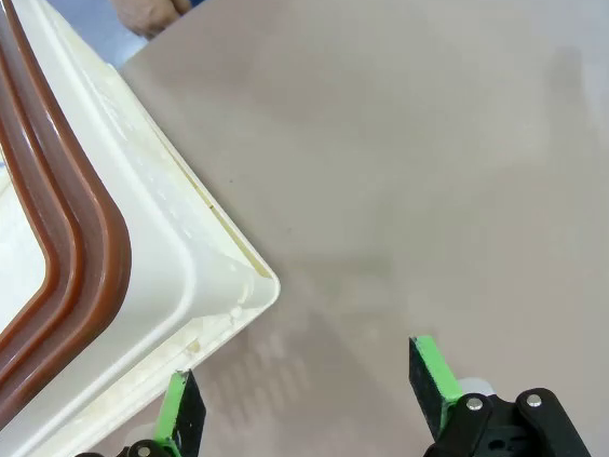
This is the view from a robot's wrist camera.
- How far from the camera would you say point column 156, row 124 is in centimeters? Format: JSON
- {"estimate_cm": 27}
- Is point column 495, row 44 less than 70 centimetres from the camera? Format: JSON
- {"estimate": true}
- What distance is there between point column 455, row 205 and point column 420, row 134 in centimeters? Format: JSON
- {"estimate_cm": 5}
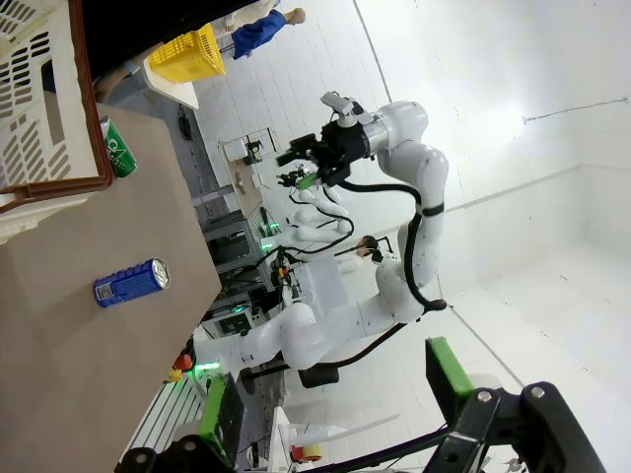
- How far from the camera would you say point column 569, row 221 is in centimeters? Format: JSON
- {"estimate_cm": 379}
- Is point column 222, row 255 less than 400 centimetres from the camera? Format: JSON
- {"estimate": true}
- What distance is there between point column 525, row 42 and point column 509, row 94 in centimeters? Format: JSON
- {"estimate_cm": 72}
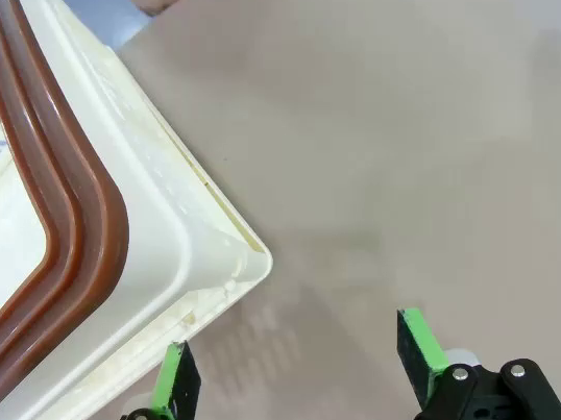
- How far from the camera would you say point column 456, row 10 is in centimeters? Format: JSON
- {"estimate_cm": 26}
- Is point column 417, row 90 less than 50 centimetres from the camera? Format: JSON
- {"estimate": true}
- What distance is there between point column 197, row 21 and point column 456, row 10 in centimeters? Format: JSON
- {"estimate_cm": 22}
